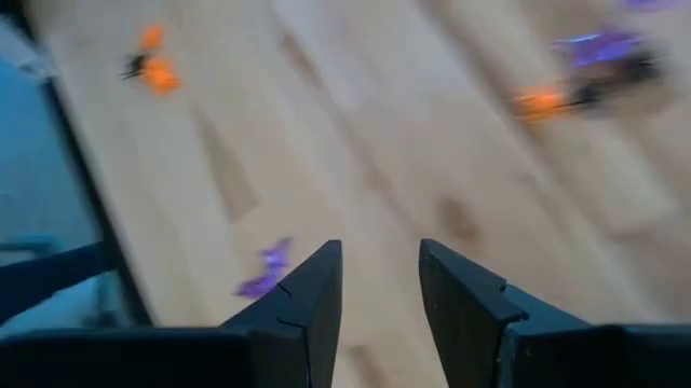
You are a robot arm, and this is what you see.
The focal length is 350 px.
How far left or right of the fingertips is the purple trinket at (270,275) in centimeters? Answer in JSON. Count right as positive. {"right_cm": -7.2}
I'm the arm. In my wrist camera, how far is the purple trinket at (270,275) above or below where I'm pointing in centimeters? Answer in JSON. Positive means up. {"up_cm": -9.6}
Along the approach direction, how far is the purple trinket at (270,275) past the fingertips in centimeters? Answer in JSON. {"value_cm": 13.3}
